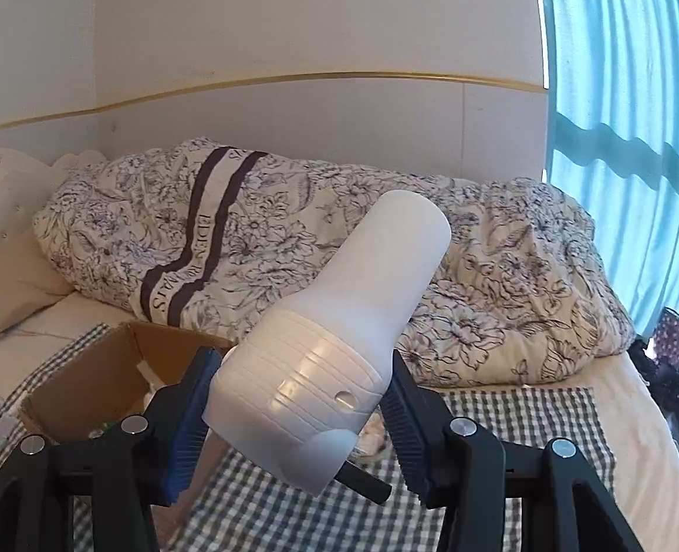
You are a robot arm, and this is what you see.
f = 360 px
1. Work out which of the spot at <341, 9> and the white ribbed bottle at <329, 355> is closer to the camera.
The white ribbed bottle at <329, 355>.
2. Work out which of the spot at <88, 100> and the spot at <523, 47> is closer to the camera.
The spot at <523, 47>.
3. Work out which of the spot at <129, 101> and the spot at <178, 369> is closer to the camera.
The spot at <178, 369>.
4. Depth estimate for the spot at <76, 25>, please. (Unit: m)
About 1.140 m.
